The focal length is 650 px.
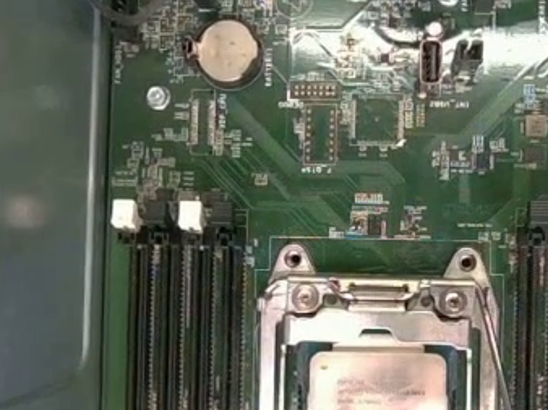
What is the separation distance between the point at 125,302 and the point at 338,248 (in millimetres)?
71

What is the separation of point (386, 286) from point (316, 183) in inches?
1.58

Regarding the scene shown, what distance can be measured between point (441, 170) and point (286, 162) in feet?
0.165

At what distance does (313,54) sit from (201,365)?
0.107 metres

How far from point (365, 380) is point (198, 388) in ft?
0.178

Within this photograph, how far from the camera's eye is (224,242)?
7.97 inches

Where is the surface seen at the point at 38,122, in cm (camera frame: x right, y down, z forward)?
(-6.3, -2.2, 18.7)

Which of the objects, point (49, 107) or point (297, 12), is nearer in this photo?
point (49, 107)

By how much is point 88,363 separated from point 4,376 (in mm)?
43

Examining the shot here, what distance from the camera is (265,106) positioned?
21.5 cm

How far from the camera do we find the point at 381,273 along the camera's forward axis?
8.01 inches

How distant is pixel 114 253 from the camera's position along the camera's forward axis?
0.217m

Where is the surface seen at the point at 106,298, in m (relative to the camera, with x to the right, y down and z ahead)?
(-0.054, 0.031, 0.217)

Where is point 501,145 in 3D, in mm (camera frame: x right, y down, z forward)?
(73, -19, 201)

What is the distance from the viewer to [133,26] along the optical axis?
0.224m

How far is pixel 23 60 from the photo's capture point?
180mm

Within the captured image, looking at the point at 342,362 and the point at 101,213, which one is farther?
the point at 101,213

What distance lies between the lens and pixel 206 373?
0.208 metres

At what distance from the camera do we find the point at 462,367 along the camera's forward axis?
0.635ft

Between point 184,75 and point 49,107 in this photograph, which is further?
point 184,75

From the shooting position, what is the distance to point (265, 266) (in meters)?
0.210
